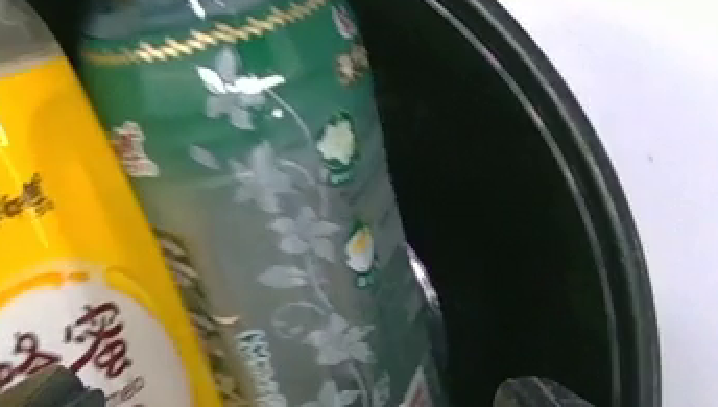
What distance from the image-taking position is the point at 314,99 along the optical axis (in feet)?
0.673

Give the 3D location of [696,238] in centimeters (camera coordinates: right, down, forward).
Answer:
(16.7, 1.8, 45.6)

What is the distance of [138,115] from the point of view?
206mm

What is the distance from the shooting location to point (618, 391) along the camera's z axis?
21.1 centimetres

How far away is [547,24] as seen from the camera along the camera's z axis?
18.70 inches

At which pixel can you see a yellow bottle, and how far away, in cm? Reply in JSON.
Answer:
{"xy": [36, 337], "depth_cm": 18.1}

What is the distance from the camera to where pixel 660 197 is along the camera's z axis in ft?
1.509

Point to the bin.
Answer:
[612, 274]

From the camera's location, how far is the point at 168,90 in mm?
203

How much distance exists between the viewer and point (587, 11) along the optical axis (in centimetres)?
47.5

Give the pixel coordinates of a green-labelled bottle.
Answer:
(289, 295)

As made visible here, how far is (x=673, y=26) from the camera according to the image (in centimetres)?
47.2
